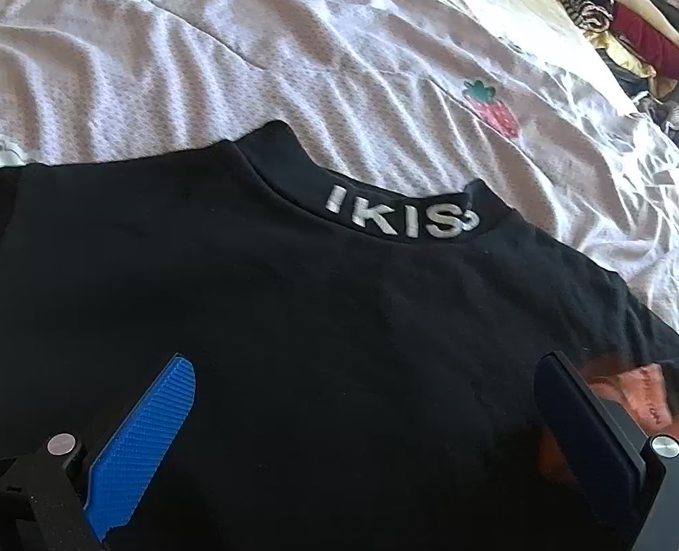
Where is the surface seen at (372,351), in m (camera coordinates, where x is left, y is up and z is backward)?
(-0.014, -0.031, -0.171)

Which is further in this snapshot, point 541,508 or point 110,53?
point 110,53

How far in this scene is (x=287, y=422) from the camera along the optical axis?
146 millimetres

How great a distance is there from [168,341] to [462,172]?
8.51 inches

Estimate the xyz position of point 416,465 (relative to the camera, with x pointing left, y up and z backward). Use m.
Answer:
(-0.030, -0.076, -0.152)

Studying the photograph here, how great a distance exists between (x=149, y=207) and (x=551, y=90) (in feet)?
1.459

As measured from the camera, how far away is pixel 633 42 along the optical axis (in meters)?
1.130

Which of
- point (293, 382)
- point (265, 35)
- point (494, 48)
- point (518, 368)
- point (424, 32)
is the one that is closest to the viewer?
point (293, 382)

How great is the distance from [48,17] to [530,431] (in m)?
0.401

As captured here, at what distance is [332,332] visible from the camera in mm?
168

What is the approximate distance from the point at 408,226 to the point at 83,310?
0.155 metres

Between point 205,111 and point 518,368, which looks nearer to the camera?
point 518,368

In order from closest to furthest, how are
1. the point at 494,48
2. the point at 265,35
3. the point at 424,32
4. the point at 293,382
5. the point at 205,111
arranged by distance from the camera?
1. the point at 293,382
2. the point at 205,111
3. the point at 265,35
4. the point at 424,32
5. the point at 494,48

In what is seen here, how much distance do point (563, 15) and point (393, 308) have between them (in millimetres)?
1099

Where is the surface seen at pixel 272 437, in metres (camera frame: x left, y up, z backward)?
(0.024, -0.058, -0.142)

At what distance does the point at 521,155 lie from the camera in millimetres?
292

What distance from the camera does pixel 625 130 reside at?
446 millimetres

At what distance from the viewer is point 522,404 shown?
182 millimetres

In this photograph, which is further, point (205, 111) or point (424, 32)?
point (424, 32)

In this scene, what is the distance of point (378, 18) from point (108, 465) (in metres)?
0.380

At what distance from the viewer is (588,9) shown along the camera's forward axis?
3.465 feet

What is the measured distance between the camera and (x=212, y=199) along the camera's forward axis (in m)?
0.174

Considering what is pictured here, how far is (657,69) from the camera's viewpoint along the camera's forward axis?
1173mm
